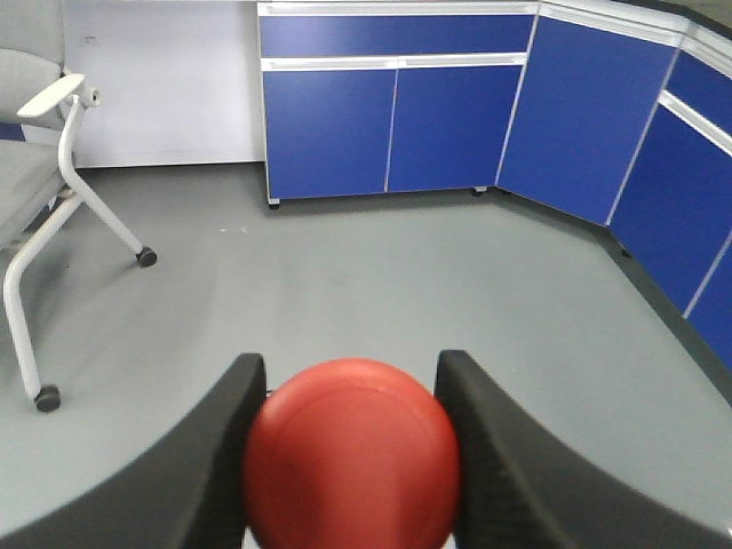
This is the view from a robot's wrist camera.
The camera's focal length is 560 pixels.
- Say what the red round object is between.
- two black gripper fingers
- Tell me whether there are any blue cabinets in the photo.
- Yes, there are blue cabinets in the photo.
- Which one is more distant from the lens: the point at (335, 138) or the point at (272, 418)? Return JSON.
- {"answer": "point at (335, 138)"}
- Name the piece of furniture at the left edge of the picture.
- a grey chair on casters
